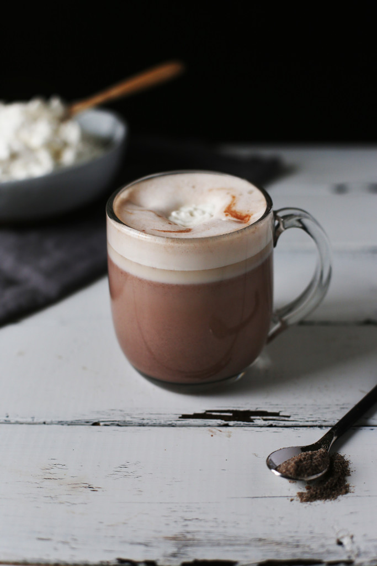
Seen from the camera, the glass mug seen at (201, 288) lies at a depth of 16.4 inches.
The distance from the camera to the mug handle seen at (319, 274) is 18.4 inches.
The range from the camera to the spot at (356, 245) is 24.1 inches.
The distance from the camera to the wooden spoon handle seen at (131, 86) comes out to 27.4 inches.
